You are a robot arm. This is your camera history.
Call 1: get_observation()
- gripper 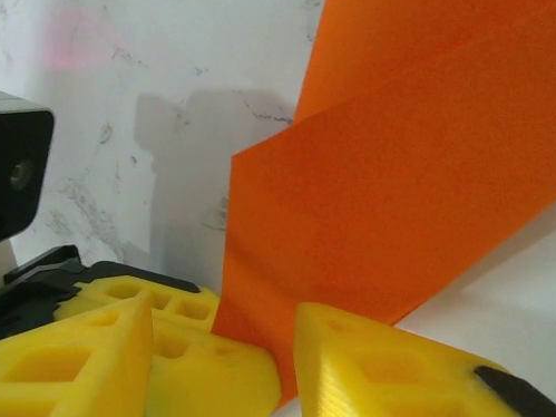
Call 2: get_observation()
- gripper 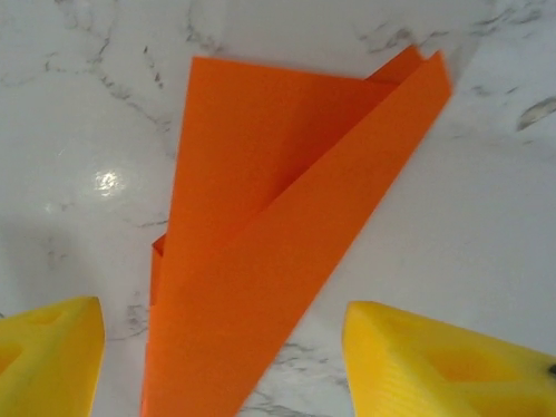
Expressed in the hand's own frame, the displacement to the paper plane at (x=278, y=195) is 16mm right, 3mm up and 48mm forward.
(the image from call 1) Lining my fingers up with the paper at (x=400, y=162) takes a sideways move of 37mm right.
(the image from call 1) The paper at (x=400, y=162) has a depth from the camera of 92mm.
